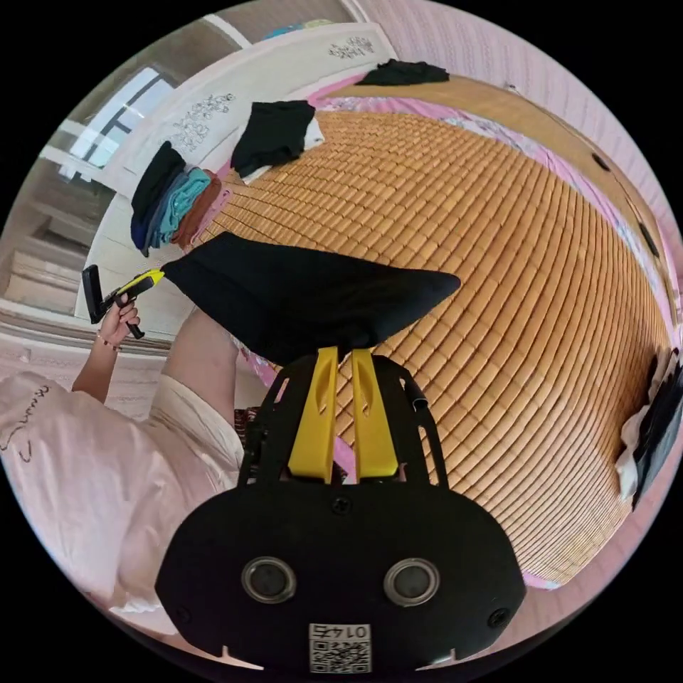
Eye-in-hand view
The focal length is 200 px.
distance from camera to the spot at 303,495 = 5 centimetres
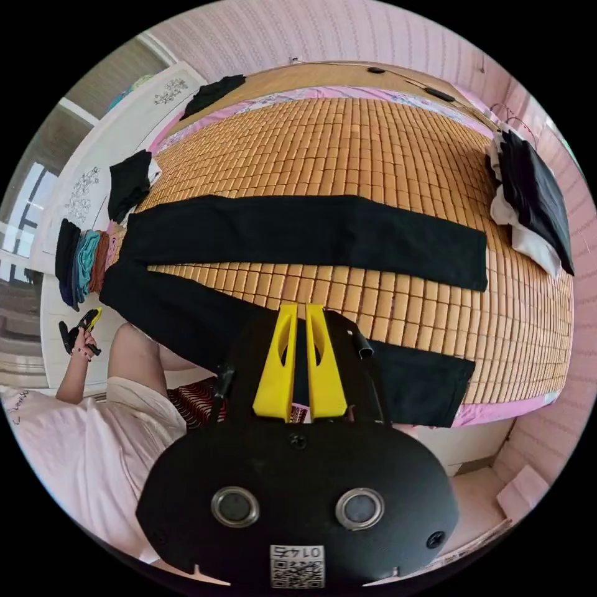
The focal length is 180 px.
distance from camera to the spot at 306,280 = 25 centimetres
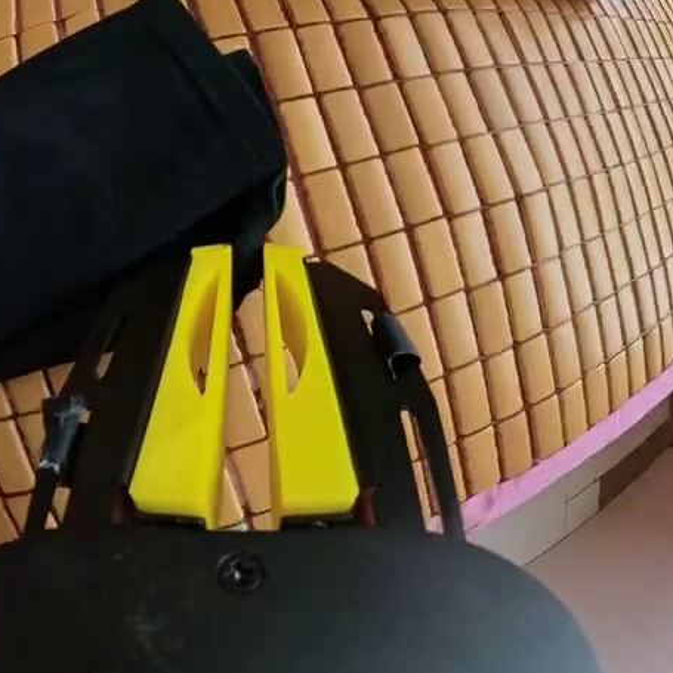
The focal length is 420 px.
distance from camera to the spot at 417,28 = 20 centimetres
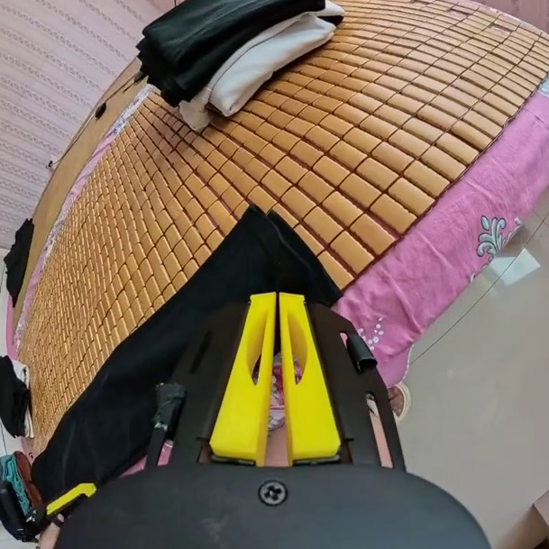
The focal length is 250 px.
distance from camera to the spot at 172,77 = 30 centimetres
